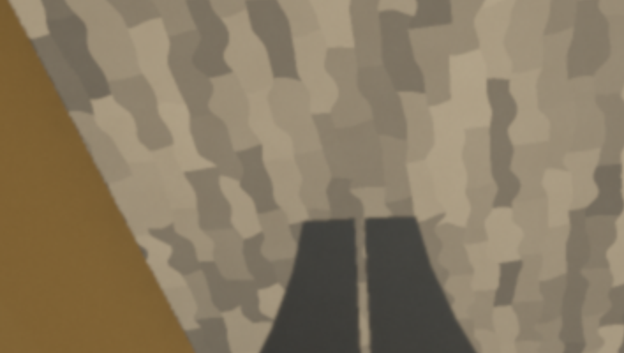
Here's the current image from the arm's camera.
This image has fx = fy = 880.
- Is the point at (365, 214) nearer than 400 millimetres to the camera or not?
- No.
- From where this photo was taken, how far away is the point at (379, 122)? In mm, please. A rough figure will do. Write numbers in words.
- Four hundred sixty millimetres.
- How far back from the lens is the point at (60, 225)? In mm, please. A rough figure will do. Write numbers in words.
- One thousand one hundred eighty-nine millimetres.
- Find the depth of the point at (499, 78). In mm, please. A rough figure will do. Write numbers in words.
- Four hundred thirty-eight millimetres.
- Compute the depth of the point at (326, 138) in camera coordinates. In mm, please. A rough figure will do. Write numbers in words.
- Four hundred sixty-eight millimetres.
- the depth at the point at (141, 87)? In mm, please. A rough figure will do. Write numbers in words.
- Four hundred forty-two millimetres.
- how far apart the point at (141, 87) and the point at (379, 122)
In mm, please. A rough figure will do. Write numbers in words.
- One hundred twenty-three millimetres.
